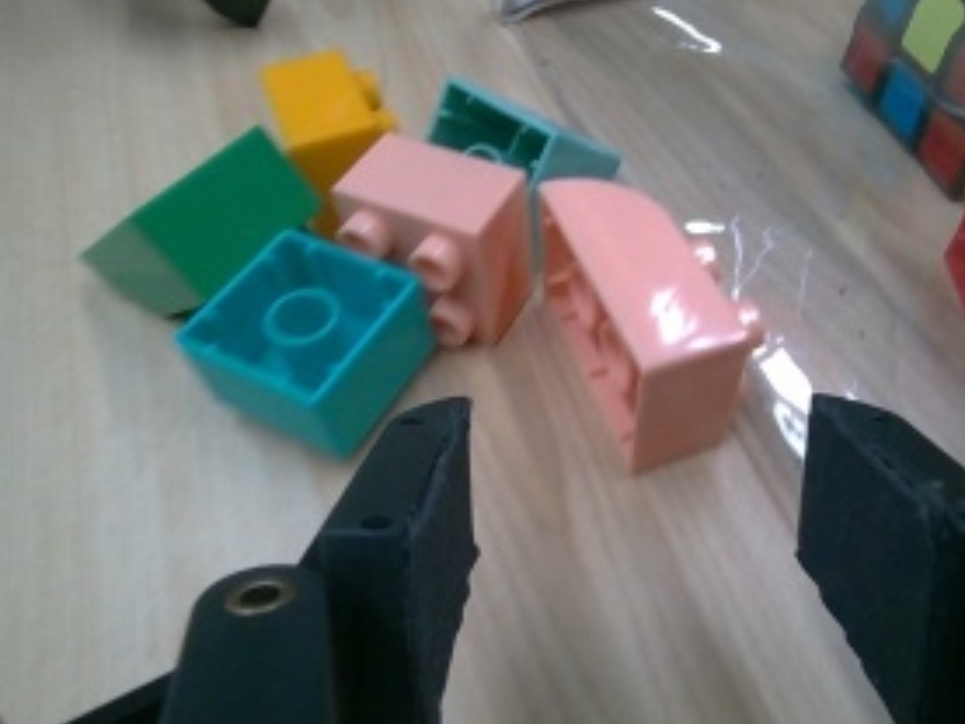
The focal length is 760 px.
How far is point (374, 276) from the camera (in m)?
0.141
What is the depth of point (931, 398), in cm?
15.0
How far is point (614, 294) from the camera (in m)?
0.125
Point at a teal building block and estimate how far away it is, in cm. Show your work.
Pixel: (304, 342)
Endpoints: (247, 415), (371, 260)
Size in the image = √((371 − 247)² + (415 − 260)²) = 198 px
Actual size ≈ 3.6 cm
Depth = focal length × actual size / size in the image = 760 × 3.6 / 198 = 13.8 cm
